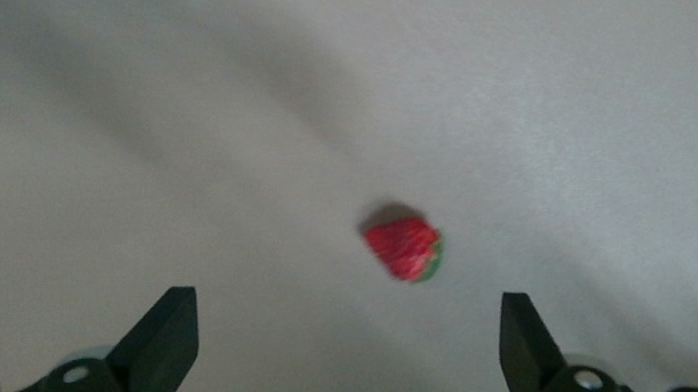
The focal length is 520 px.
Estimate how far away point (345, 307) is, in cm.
27.6
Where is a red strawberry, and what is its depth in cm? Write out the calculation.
Location: (409, 246)
Edge pixels: (379, 259), (441, 242)
Apparent span = √((441 − 379)² + (259 − 242)²) = 64 px
True span ≈ 3.3 cm
Depth = focal length × true span / apparent span = 520 × 3.3 / 64 = 26.8 cm
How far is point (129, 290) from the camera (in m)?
0.260
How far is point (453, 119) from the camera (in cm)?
25.8
